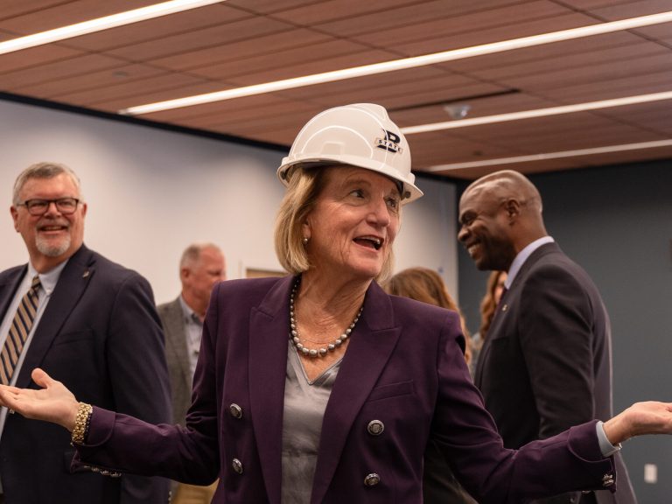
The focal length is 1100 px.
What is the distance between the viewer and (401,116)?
904 centimetres

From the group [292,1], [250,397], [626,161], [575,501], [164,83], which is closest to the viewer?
[250,397]

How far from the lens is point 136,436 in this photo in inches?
90.0

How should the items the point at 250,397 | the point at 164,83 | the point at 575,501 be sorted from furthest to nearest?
the point at 164,83 → the point at 575,501 → the point at 250,397

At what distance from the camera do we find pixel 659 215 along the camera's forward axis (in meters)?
11.1

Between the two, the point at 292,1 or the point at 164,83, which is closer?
the point at 292,1

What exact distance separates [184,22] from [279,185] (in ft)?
13.6

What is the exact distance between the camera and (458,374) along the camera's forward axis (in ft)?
7.23

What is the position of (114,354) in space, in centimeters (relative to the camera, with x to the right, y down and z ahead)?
(-69, 32, 346)

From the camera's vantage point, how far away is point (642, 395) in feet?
36.4

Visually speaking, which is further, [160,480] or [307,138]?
[160,480]

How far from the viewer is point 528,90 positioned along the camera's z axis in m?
8.13

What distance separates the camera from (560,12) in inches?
245

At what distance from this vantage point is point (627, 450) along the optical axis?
11156mm

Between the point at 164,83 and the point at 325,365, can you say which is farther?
the point at 164,83

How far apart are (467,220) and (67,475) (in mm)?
1651

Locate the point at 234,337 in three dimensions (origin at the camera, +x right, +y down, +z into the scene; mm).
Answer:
(-209, 176, 2279)

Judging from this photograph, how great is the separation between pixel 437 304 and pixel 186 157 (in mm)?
6306

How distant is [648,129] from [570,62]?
8.32 feet

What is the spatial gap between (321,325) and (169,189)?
7442 millimetres

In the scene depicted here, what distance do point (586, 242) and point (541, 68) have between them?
451 cm

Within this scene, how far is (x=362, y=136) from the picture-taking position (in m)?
2.23

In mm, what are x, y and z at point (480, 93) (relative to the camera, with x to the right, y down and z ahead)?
(1079, -1184, 8234)
